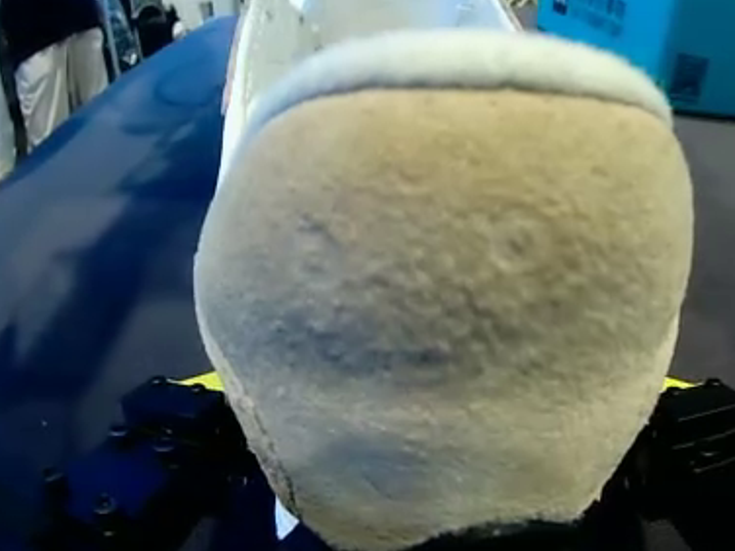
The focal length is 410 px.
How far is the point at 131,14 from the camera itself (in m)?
2.388

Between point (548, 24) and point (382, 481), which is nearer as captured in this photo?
point (382, 481)

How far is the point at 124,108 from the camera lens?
367mm

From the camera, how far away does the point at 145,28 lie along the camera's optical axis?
2632 mm

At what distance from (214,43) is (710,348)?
2.250 feet

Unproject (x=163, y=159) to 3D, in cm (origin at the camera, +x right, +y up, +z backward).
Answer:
(-15.5, 7.9, -27.1)

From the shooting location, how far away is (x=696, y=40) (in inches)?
9.13

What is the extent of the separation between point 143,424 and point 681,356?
177mm

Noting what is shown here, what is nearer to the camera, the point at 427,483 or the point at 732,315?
the point at 427,483

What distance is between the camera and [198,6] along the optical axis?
3658mm

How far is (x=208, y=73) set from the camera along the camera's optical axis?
0.416m

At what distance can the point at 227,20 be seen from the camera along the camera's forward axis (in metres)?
0.697

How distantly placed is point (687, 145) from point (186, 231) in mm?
362

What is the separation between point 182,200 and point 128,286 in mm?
70

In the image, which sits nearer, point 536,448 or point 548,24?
point 536,448

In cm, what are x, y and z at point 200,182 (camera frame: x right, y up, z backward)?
(-10.7, 5.4, -24.1)

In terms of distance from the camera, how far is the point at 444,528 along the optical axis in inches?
2.09

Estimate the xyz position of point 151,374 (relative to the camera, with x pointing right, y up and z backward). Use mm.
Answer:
(-87, -42, -146)

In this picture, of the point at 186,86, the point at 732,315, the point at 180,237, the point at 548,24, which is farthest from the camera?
the point at 548,24

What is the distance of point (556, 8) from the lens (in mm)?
448

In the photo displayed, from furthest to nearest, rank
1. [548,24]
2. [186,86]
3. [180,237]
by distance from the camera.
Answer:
[548,24], [186,86], [180,237]

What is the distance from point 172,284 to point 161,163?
0.133 m

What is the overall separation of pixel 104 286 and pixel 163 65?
0.453 m
